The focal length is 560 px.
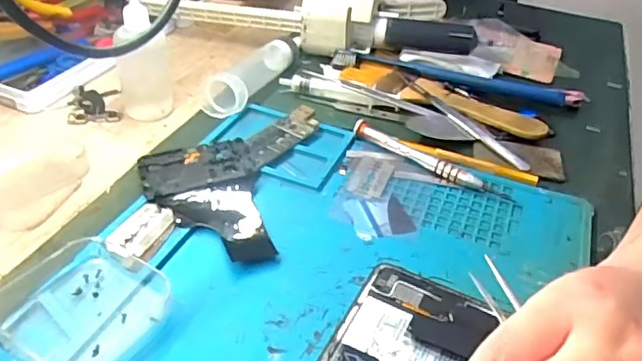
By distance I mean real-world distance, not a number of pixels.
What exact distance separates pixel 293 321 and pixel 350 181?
0.368 feet

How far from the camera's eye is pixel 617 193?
1.191 ft

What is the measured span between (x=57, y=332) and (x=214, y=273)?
7.6cm

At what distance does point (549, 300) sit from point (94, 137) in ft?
1.00

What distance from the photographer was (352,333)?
0.26 meters

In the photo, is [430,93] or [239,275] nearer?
[239,275]

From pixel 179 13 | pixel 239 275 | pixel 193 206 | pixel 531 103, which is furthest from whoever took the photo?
pixel 179 13

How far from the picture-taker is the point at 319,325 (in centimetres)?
26.8

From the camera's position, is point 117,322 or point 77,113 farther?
point 77,113

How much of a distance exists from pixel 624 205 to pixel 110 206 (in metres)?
0.31

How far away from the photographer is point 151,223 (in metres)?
0.31

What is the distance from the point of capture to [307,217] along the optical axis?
32.8cm

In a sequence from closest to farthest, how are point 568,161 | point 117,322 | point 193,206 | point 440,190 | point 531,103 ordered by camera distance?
point 117,322 < point 193,206 < point 440,190 < point 568,161 < point 531,103

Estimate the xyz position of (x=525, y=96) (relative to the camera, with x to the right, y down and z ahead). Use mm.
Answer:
(157, -64, 431)

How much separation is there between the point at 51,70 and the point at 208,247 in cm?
23.3

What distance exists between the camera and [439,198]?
1.146 ft

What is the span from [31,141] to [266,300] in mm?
209

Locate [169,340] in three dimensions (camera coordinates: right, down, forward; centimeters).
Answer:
(-6.8, 7.2, 25.2)

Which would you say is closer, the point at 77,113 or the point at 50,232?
the point at 50,232

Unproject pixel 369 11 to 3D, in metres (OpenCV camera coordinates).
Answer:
(0.040, -0.138, 0.460)

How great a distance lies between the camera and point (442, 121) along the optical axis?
16.09 inches

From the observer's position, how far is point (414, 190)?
35.2 cm

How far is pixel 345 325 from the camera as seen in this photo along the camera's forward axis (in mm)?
258
